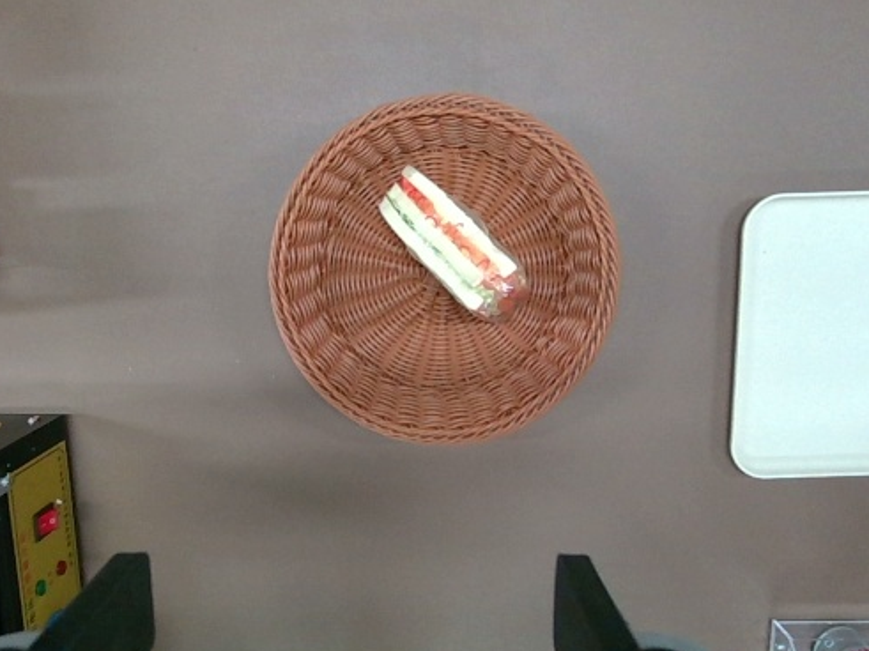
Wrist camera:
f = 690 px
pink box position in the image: Not in frame.
